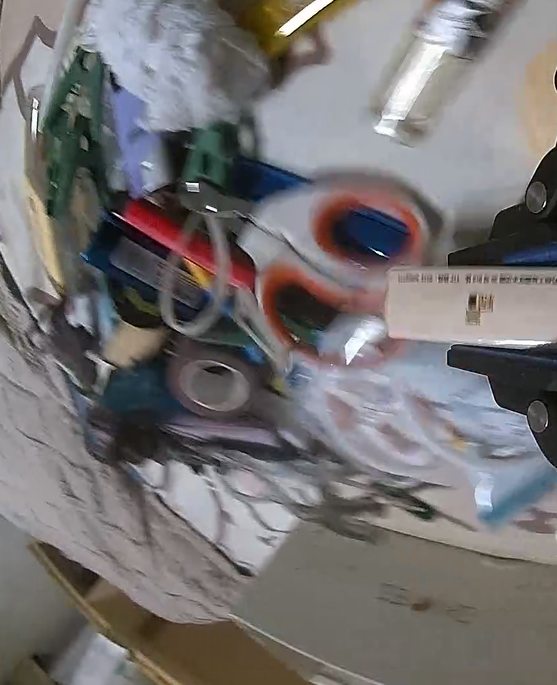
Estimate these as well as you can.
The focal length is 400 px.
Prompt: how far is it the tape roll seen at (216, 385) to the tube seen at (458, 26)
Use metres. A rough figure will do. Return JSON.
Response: {"value_m": 0.15}

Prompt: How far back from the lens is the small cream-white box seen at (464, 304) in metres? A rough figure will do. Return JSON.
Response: {"value_m": 0.09}

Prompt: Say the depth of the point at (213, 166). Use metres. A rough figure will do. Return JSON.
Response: {"value_m": 0.12}

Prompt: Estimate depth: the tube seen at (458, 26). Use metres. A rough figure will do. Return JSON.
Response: {"value_m": 0.07}

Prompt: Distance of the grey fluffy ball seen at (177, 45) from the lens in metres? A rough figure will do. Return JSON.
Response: {"value_m": 0.08}

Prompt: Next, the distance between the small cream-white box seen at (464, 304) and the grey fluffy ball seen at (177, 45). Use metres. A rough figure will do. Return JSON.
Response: {"value_m": 0.10}

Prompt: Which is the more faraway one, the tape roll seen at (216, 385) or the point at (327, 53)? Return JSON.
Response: {"value": "tape roll seen at (216, 385)"}

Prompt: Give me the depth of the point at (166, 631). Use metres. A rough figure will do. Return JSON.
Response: {"value_m": 0.88}

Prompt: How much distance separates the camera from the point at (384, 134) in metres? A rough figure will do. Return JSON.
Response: {"value_m": 0.10}

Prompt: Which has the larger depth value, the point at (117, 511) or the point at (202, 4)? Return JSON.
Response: {"value": "point at (117, 511)"}

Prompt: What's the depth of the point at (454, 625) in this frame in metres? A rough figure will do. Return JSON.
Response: {"value_m": 0.18}

